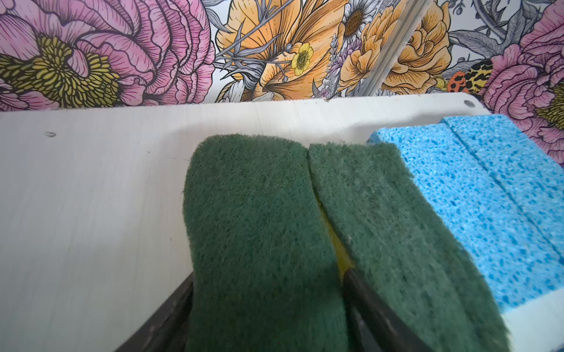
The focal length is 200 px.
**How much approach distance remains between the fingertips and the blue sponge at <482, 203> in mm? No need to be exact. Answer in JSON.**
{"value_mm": 48}

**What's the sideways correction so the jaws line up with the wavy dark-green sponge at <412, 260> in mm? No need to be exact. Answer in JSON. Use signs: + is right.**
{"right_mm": 67}

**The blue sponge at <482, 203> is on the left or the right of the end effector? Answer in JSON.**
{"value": "right"}

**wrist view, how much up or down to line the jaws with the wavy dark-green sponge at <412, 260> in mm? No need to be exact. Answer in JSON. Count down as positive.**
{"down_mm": -8}

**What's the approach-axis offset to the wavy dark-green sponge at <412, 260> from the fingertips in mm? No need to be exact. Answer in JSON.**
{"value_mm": 5}

